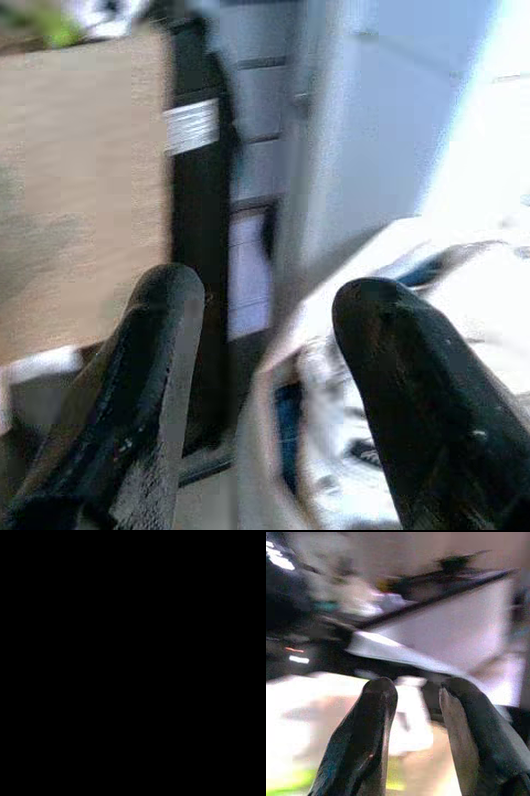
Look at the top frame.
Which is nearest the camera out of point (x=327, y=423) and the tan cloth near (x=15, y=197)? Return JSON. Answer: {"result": "point (x=327, y=423)"}
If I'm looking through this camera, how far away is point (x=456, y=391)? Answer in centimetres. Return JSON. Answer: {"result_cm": 6.4}
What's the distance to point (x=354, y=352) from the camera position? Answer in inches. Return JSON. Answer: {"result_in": 3.8}
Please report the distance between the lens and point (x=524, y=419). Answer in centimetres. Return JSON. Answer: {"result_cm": 6.4}
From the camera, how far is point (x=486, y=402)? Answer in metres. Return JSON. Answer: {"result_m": 0.063}
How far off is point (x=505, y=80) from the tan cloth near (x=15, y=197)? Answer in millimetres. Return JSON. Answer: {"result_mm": 391}
